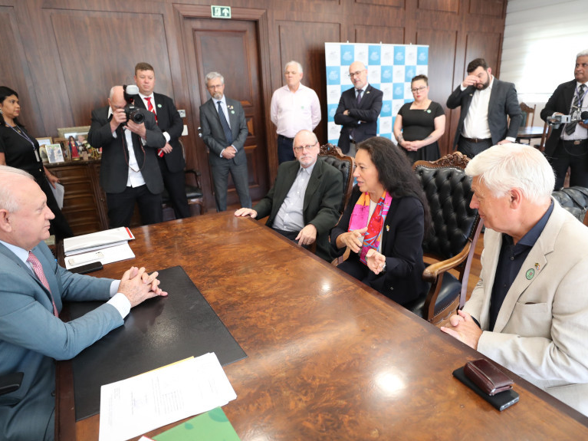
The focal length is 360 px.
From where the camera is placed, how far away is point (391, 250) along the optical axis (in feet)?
5.58

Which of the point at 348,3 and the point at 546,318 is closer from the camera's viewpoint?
the point at 546,318

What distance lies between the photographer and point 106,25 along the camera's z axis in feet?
12.1

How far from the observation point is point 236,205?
481 centimetres

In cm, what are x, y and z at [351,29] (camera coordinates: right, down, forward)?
(82, -273, 512)

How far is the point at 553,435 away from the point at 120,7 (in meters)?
4.63

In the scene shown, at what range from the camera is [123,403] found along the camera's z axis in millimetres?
770

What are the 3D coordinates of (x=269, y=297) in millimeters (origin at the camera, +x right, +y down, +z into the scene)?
(-82, 254, 1181)

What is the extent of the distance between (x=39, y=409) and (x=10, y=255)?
1.46 feet

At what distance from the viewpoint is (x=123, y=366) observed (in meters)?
0.89

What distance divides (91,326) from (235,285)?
46cm

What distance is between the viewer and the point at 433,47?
6.02 m

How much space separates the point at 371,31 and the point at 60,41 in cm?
403

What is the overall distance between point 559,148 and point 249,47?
356 cm

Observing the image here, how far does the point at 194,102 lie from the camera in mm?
4279

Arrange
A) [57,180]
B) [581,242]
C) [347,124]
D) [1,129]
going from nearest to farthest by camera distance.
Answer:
[581,242], [1,129], [57,180], [347,124]

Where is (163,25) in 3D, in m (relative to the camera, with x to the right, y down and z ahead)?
(-1.45, -2.17, 3.92)

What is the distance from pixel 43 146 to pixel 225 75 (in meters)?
2.20

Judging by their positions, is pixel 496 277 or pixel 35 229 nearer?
pixel 35 229

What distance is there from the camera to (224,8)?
4159 millimetres

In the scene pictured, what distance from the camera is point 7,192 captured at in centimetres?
97

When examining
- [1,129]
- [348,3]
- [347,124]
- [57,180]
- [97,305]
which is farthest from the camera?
[348,3]

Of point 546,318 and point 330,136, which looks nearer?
point 546,318
